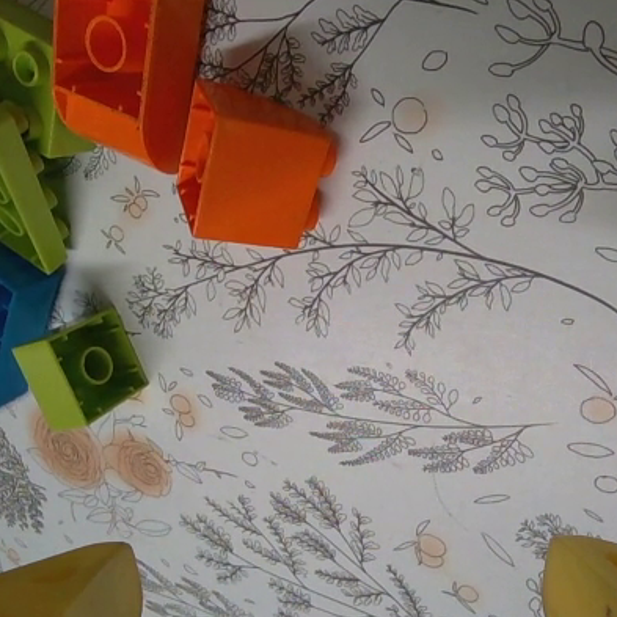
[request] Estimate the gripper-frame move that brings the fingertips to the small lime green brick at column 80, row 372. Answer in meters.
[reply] Shift 0.085 m to the left, 0.027 m down and 0.112 m forward.
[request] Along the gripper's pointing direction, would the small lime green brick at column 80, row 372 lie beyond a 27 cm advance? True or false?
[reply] False.
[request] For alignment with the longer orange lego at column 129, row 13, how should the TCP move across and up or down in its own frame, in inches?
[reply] The sideways and vertical offset from the gripper's axis to the longer orange lego at column 129, row 13 is 2.0 in to the left and 3.2 in up.
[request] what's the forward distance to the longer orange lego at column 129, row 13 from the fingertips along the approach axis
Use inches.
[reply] 4.1 in more.
